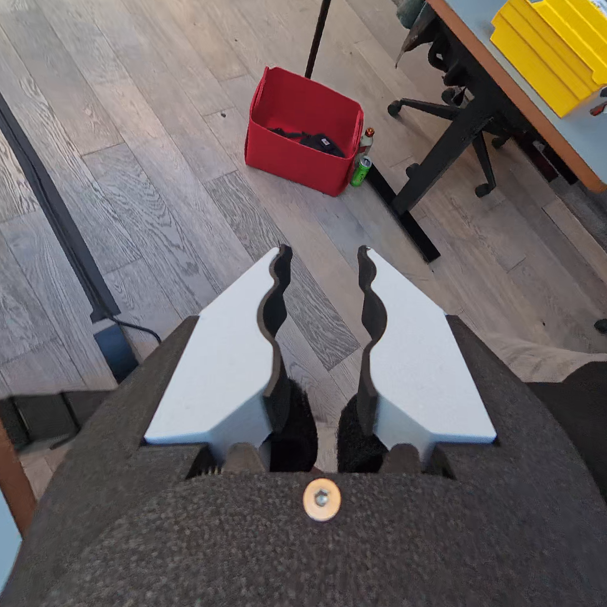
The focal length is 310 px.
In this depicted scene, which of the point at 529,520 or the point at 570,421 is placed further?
the point at 570,421

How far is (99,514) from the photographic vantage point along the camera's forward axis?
56 mm

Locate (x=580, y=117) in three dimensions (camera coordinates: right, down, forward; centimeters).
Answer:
(67.5, -45.2, 67.2)

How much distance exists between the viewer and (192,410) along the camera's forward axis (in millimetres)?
71

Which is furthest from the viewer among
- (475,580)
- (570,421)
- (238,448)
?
(570,421)

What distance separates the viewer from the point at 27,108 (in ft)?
4.050

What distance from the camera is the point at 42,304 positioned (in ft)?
3.546

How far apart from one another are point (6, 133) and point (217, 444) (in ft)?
5.558

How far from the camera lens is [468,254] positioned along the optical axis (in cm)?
140.8

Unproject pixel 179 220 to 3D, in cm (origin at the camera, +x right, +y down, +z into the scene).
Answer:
(-47.4, -32.5, 122.3)

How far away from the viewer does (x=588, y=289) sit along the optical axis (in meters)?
1.476

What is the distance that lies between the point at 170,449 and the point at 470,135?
1.128m

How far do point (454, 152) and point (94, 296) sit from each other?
130.0 cm

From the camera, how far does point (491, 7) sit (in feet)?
2.398

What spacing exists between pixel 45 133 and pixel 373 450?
1660 mm

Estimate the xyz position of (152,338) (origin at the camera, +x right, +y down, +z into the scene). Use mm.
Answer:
(-506, 114, 1106)

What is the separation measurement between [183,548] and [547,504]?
0.059m

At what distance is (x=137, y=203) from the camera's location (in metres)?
1.212

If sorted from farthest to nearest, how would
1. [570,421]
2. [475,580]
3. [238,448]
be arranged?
[570,421] → [238,448] → [475,580]

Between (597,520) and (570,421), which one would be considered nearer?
(597,520)

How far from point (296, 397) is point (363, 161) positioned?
53.15 inches

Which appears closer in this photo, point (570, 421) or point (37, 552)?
point (37, 552)

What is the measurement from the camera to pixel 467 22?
0.693 metres
